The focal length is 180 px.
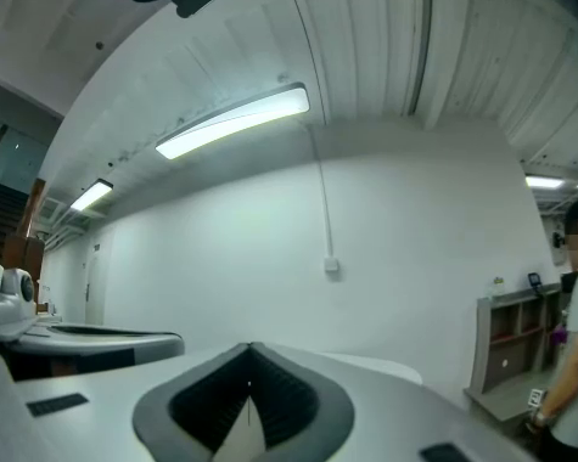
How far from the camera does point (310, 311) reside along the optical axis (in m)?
1.19

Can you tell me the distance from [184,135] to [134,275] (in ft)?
5.71

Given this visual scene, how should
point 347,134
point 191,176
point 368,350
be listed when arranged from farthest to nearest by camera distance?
point 191,176, point 347,134, point 368,350

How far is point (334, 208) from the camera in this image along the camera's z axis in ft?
4.55

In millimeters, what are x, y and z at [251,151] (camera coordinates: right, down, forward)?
(-354, -803, 1757)

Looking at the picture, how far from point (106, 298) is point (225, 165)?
2515 millimetres

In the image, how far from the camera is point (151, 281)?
159.0 cm

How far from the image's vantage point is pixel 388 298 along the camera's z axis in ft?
3.66

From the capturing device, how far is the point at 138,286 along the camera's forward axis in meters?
1.62

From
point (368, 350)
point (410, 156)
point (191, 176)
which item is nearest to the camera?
point (368, 350)

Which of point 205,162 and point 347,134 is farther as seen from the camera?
point 205,162

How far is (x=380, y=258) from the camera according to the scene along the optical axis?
3.964 feet

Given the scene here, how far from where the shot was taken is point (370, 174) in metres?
1.40

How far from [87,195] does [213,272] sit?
6.534ft

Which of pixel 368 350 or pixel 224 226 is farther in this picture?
pixel 224 226

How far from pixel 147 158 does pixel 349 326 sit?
8.311 feet

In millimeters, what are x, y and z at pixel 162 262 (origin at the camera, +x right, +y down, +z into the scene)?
(-1323, 307, 1624)

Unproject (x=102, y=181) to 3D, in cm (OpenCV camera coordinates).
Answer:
(-196.6, -61.5, 137.0)

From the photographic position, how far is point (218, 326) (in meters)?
1.29

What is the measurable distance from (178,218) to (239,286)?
105.6 cm

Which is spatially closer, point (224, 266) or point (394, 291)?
point (394, 291)

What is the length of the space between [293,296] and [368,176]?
1058 mm

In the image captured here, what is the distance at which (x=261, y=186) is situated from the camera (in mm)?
1596
